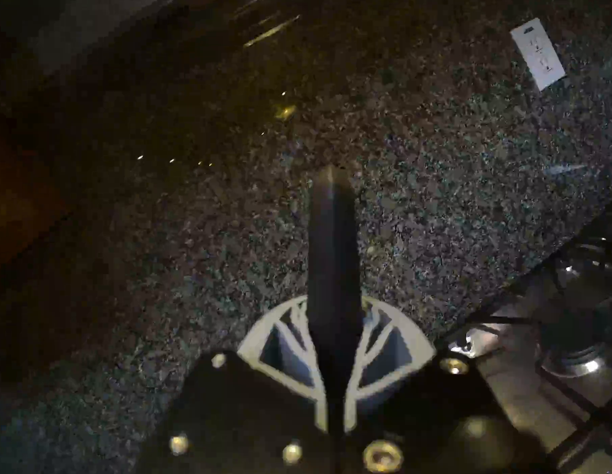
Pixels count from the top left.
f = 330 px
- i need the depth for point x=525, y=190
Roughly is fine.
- 50 centimetres
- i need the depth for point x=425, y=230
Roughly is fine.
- 50 centimetres
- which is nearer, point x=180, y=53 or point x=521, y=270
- point x=180, y=53
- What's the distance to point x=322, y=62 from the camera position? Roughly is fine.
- 44 centimetres
